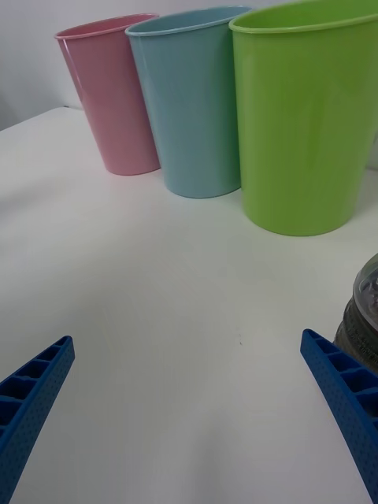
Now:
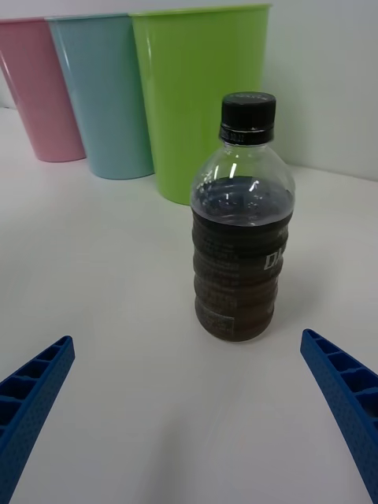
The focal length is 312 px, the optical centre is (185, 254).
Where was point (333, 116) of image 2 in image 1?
out of view
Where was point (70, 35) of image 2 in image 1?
[153, 48]
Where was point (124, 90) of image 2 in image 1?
[209, 105]
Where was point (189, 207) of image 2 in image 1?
[281, 234]
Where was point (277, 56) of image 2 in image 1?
out of view
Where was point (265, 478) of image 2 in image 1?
out of view
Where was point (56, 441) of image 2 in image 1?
out of view
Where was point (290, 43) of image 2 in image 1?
out of view
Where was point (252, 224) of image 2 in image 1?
out of view
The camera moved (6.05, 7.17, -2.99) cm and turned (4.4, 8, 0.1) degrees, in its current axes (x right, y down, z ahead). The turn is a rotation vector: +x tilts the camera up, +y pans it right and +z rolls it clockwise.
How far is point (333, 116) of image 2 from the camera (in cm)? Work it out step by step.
Same point in image 1: out of view, so can't triangulate
Estimated depth ≈ 44.5 cm
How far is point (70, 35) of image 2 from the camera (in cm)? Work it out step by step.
Same point in image 1: (153, 48)
Lens distortion: too large to triangulate
Estimated depth ≈ 39.3 cm
